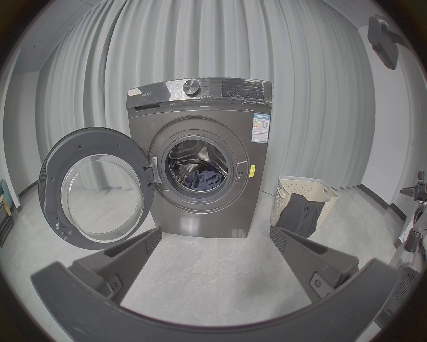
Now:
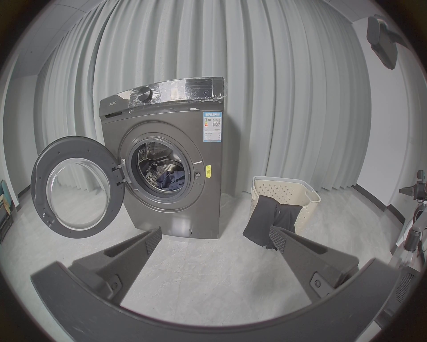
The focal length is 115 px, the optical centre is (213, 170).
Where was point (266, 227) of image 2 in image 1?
[296, 222]
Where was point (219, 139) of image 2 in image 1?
[265, 141]
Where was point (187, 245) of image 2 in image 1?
[217, 245]
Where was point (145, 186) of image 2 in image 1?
[176, 187]
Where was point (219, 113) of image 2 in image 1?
[268, 116]
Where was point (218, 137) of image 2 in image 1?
[264, 138]
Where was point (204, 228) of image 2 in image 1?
[235, 228]
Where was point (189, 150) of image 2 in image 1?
[235, 150]
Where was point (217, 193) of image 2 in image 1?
[256, 192]
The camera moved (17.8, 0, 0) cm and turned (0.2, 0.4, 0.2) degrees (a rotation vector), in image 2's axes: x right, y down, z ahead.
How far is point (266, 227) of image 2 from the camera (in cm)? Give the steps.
In image 1: (296, 222)
Lens distortion: too large to triangulate
Depth by eye ≈ 48.8 cm
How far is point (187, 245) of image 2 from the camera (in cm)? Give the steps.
In image 1: (217, 245)
Lens distortion: too large to triangulate
Depth by eye ≈ 62.9 cm
